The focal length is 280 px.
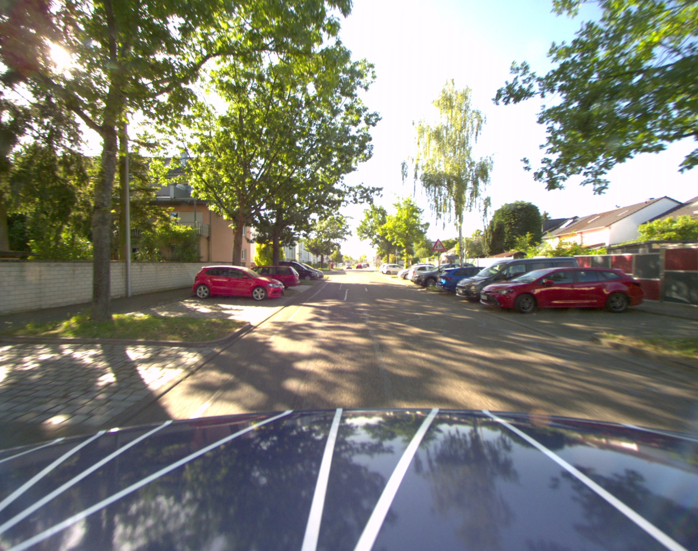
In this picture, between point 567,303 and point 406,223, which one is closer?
point 567,303

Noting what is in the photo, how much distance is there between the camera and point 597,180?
5.98 m

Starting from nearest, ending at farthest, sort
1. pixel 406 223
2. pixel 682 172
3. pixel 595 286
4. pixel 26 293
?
pixel 682 172
pixel 26 293
pixel 595 286
pixel 406 223

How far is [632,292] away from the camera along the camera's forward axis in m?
9.07

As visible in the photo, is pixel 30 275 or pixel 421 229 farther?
pixel 421 229

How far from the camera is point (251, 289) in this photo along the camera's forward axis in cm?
1192

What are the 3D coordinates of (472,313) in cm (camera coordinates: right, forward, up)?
(449, 1056, -138)

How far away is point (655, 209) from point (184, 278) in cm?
4456

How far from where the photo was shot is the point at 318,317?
29.9 feet

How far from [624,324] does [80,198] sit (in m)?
17.2

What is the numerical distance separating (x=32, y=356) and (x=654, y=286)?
18.0 meters

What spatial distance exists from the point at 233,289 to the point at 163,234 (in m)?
6.31

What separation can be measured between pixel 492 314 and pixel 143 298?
45.8ft

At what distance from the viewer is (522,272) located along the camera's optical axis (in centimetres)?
1169

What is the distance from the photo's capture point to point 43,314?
7.98 metres

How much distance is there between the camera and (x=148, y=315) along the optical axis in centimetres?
881

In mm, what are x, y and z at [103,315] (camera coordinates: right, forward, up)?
(-5701, 6421, -926)

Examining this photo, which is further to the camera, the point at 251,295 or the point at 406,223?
the point at 406,223

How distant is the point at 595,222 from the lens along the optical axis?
1448 inches

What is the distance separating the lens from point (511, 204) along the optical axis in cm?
3137

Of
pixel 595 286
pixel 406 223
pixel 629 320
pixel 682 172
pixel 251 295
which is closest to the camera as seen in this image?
pixel 682 172

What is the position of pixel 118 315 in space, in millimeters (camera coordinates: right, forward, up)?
(-6981, 8418, -1192)

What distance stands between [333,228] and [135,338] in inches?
2573
